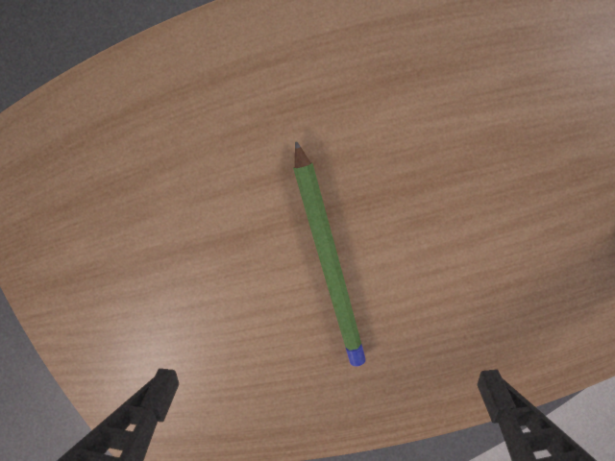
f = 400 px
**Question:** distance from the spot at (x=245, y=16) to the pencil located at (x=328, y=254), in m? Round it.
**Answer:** Around 0.14 m, point to point.

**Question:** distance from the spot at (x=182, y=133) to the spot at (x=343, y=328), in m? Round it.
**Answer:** Around 0.15 m, point to point.

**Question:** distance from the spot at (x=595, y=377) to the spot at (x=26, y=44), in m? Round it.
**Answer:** Around 0.50 m, point to point.

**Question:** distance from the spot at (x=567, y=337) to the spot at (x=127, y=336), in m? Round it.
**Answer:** Around 0.33 m, point to point.

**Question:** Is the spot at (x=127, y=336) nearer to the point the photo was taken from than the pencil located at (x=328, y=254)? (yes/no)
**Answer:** No

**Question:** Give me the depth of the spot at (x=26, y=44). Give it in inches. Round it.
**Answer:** It's 8 in away.

